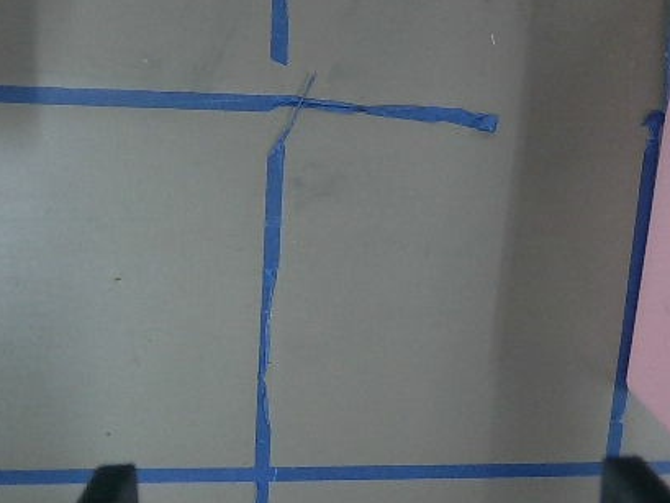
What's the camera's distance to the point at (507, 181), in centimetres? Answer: Roughly 47.7 centimetres.
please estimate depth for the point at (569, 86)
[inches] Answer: Roughly 18.4 inches.
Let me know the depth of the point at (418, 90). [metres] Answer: Roughly 0.456 metres.
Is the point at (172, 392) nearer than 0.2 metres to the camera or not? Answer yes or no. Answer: No.
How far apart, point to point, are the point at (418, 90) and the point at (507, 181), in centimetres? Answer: Roughly 8.0 centimetres.
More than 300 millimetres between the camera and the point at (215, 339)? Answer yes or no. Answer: Yes.
